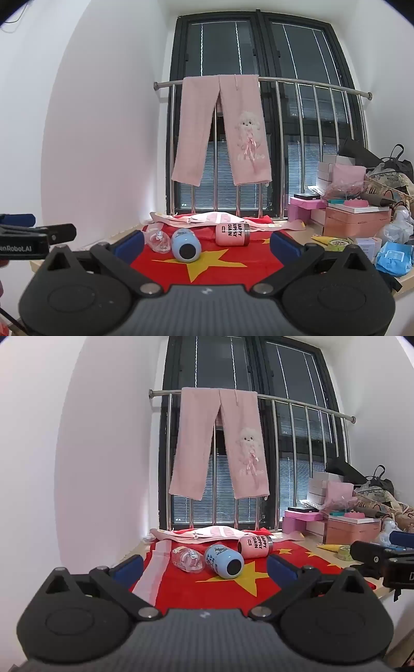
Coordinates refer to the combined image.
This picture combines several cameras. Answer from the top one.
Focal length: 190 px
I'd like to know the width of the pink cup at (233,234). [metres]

roughly 0.082 meters

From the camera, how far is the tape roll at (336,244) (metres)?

roughly 0.481 meters

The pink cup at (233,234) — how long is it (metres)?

roughly 0.117 meters

